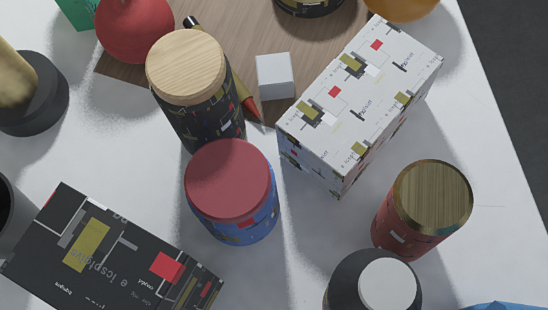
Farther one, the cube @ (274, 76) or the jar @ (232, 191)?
cube
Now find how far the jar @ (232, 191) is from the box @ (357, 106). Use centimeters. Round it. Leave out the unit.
13
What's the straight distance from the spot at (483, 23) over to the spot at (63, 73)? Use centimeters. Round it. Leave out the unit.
135
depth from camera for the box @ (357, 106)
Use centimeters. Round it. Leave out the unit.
43
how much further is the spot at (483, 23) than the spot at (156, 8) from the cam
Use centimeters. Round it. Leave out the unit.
107
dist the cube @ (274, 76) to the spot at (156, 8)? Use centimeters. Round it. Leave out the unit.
13
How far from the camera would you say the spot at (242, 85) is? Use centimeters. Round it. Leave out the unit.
52
